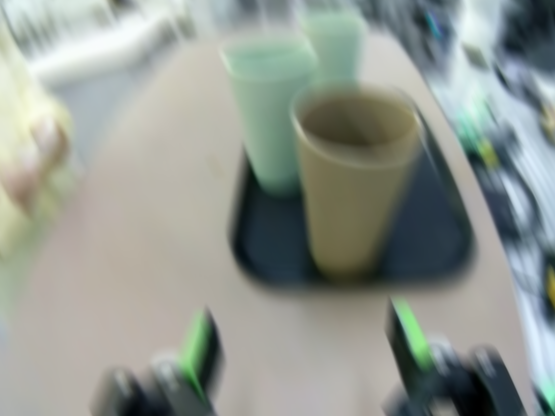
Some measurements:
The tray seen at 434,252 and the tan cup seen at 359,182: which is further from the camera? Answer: The tray.
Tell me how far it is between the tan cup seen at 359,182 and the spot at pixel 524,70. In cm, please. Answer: Approximately 237.7 cm.
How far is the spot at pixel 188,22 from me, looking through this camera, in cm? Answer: Approximately 327.8 cm.
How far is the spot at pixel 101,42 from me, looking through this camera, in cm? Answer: Approximately 101.1 cm.
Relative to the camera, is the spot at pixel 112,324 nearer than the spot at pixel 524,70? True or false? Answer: True.
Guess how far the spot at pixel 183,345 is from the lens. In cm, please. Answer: Approximately 27.0 cm.
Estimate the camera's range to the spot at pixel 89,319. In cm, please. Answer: Approximately 28.9 cm.
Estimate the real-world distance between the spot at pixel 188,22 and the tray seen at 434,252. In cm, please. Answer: Approximately 399.3 cm.
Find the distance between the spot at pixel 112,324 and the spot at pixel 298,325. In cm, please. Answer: Approximately 19.0 cm.
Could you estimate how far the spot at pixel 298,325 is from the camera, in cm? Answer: Approximately 27.5 cm.
